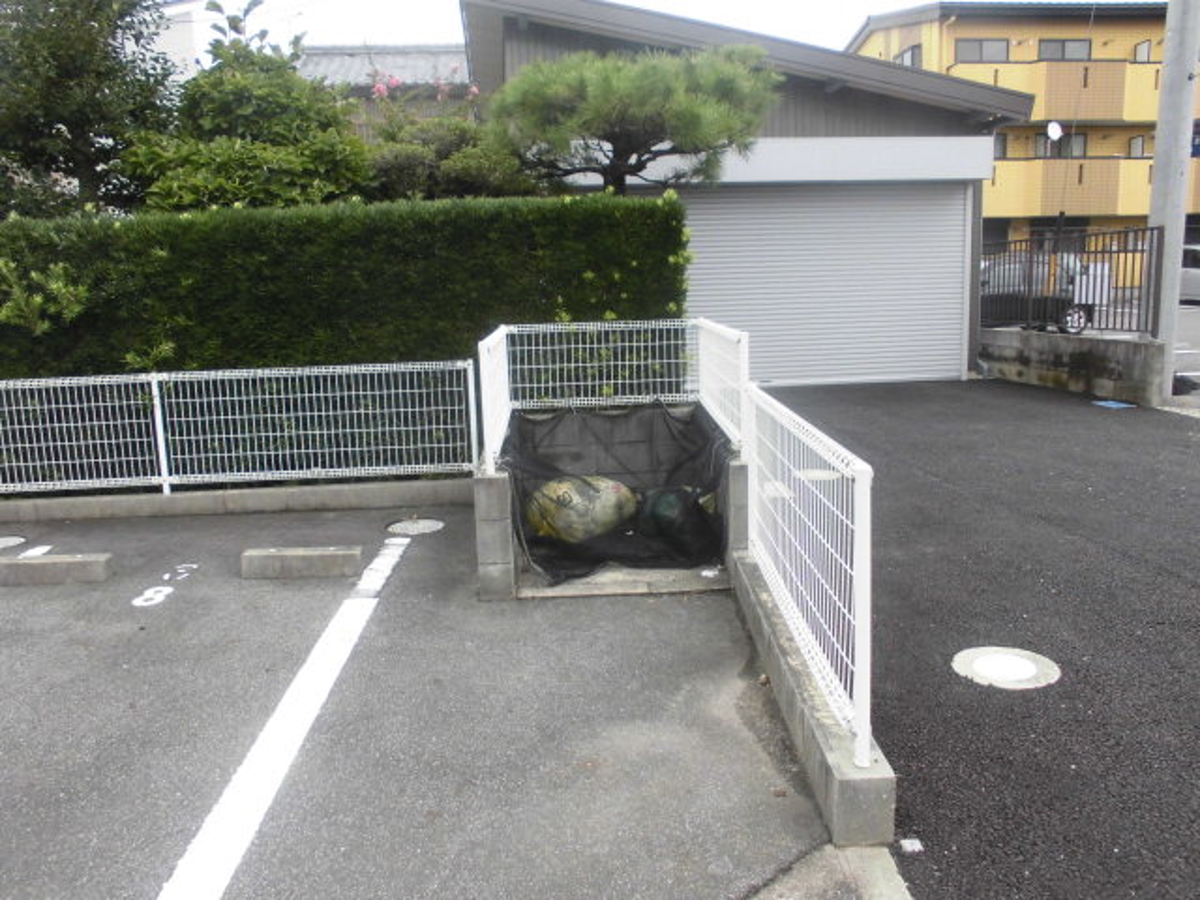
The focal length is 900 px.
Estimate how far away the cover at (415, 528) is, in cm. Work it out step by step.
Endpoints: (386, 530), (444, 523)
True span ≈ 35.4 cm
Apparent span = √((444 - 386)² + (530 - 523)²) = 58 px
Depth = focal length · true span / apparent span = 900 · 35.4 / 58 = 549.3 cm
